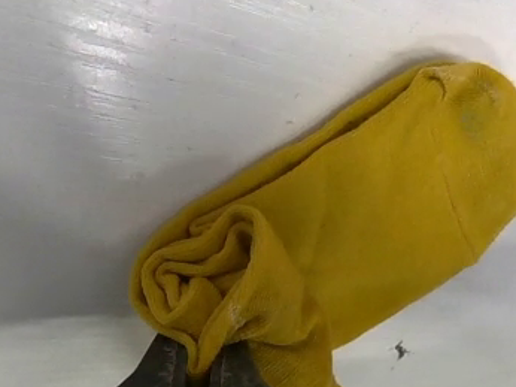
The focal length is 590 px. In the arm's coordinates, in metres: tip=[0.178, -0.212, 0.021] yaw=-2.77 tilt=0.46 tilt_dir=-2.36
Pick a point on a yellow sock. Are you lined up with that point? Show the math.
Yellow sock: pixel (367, 212)
Going straight down, the gripper lands at: (178, 292)
Error right in the picture ~ 0.047 m
Error up in the picture ~ 0.024 m
Picture right, in the arm's axes = (cos(yaw), sin(yaw)) = (cos(-2.77), sin(-2.77)) = (-0.932, -0.363)
Picture up, in the arm's axes = (-sin(yaw), cos(yaw)) = (0.363, -0.932)
Move = error right * picture right + error up * picture up = 0.047 * (-0.932, -0.363) + 0.024 * (0.363, -0.932) = (-0.035, -0.039) m
Goal = tip + move = (0.178, -0.212) + (-0.035, -0.039) = (0.143, -0.251) m
Length of the move = sqrt((-0.035)**2 + (-0.039)**2) = 0.052 m
Lined up (within 0.02 m)? 0.052 >= 0.02, so no
